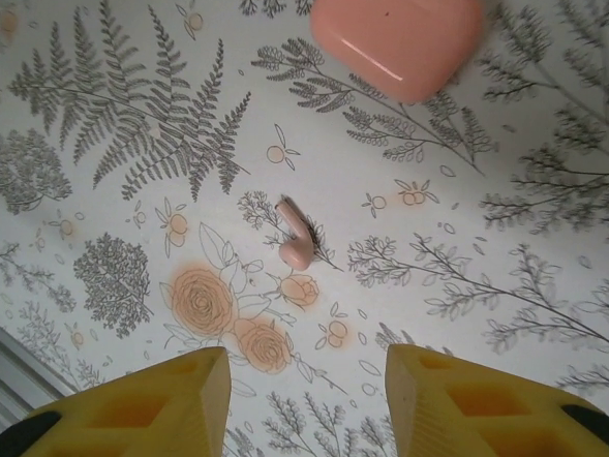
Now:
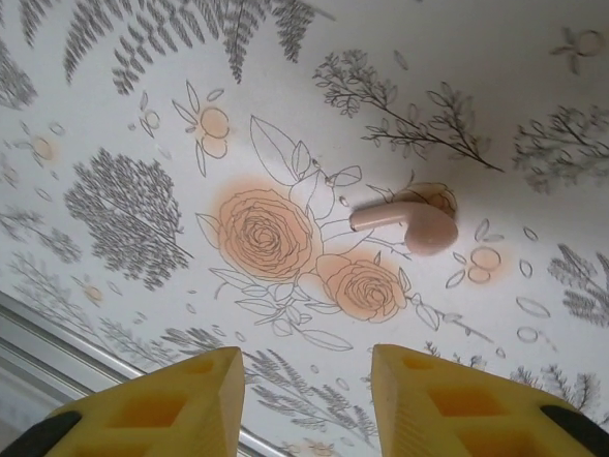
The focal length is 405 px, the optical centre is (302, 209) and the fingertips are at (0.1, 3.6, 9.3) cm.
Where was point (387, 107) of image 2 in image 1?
[277, 225]
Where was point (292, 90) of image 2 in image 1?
[224, 210]
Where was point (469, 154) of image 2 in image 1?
[324, 259]
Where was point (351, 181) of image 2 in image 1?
[256, 269]
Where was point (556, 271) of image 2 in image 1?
[380, 341]
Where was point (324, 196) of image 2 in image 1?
[240, 278]
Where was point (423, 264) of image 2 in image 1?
[300, 330]
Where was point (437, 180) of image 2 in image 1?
[306, 273]
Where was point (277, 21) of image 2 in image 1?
[219, 170]
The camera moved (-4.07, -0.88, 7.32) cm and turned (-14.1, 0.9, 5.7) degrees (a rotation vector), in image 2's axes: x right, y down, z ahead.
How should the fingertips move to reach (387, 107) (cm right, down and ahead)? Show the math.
Same point in image 1: (277, 225)
Lens distortion: small
Without the rotation = (277, 225) rotated by (14.1, -0.9, -5.7) degrees = (267, 127)
Disparity in x = 267 - 387 = -120 px
Pixels from centre = 267 - 302 = -35 px
Depth = (focal length * move right - pixels from centre * move ahead) / disparity = (405 * (-4.07) - (-35) * 7.32) / (-120) = (-1648.35 - (-256.2)) / (-120) = -1392.15 / (-120) = 11.6 cm
Right of the camera = (x - centre x) * depth / focal length = (387 - 302) * 11.6 / 405 = 2.4 cm
Down from the camera = (y - centre y) * depth / focal length = (107 - 209) * 11.6 / 405 = -2.9 cm
From the fingertips = (right, down, depth) - fingertips = (2.4, -2.9, 11.6) - (0.1, 3.6, 9.3) = (2.3, -6.5, 2.3) cm
Would closing now pinch that exact spot? no
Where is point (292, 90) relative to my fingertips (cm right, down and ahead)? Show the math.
Same point in image 1: (224, 210)
Lens distortion: small
Without the rotation = (224, 210) rotated by (14.1, -0.9, -5.7) degrees = (211, 117)
Disparity in x = 211 - 292 = -81 px
Pixels from centre = 211 - 302 = -91 px
Depth = (focal length * move right - pixels from centre * move ahead) / disparity = (405 * (-4.07) - (-91) * 7.32) / (-81) = (-1648.35 - (-666.12)) / (-81) = -982.23 / (-81) = 12.1 cm
Right of the camera = (x - centre x) * depth / focal length = (292 - 302) * 12.1 / 405 = -0.3 cm
Down from the camera = (y - centre y) * depth / focal length = (90 - 209) * 12.1 / 405 = -3.6 cm
From the fingertips = (right, down, depth) - fingertips = (-0.3, -3.6, 12.1) - (0.1, 3.6, 9.3) = (-0.4, -7.2, 2.8) cm
Would closing now pinch that exact spot? no
